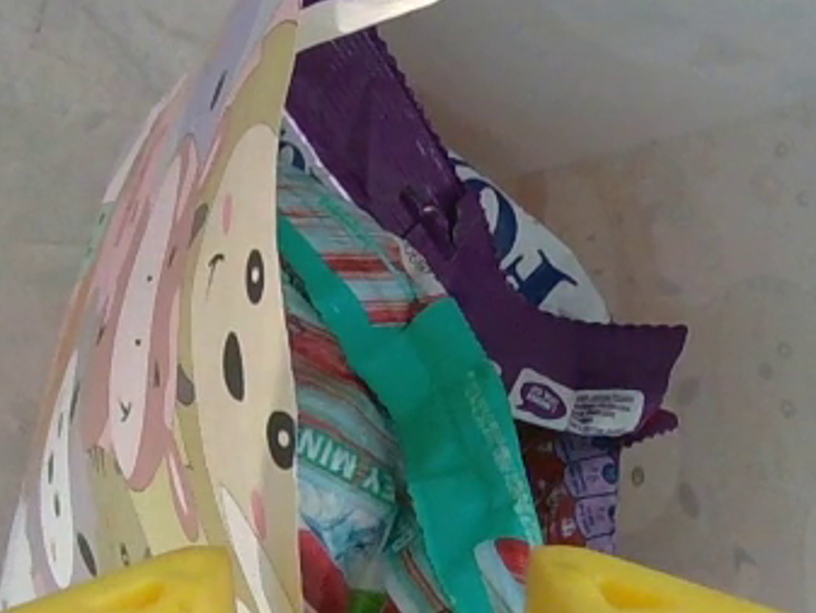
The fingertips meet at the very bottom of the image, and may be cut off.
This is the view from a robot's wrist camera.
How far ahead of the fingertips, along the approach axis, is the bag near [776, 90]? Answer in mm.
approximately 142 mm
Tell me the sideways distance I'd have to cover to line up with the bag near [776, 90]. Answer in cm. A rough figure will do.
right by 9 cm
